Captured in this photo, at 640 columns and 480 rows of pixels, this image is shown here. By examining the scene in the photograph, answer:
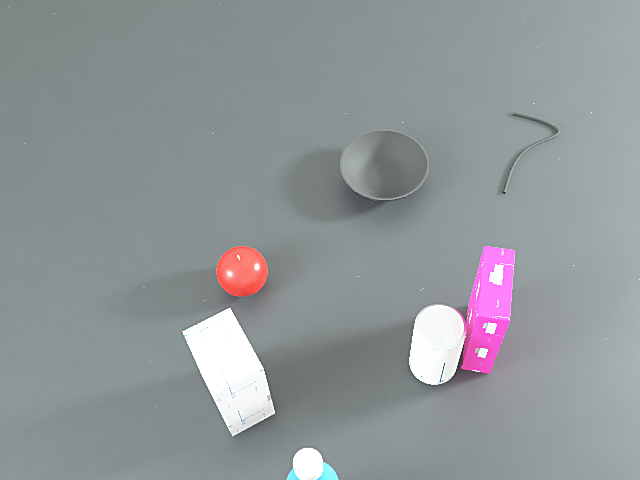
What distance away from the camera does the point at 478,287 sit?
97.3 centimetres

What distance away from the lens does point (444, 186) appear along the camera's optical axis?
123.5 cm

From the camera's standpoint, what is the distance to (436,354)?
38.09 inches

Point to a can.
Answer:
(437, 343)

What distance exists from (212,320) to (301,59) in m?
0.63

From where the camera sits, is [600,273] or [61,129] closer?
[600,273]

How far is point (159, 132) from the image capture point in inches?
51.98

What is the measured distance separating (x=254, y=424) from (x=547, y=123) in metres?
0.70

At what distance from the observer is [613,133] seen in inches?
50.36

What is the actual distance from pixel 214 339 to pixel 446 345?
28.8 centimetres

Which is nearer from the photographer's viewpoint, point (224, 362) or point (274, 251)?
point (224, 362)

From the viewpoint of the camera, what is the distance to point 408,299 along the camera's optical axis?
1129mm

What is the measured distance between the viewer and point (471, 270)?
1.15 metres

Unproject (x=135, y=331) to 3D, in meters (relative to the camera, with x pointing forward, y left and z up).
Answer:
(1.119, 0.270, -0.134)

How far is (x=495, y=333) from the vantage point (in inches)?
37.66

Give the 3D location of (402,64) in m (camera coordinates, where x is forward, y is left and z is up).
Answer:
(1.383, -0.149, 0.317)

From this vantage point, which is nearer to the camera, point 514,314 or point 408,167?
point 514,314

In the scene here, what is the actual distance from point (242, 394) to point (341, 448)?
6.68 inches
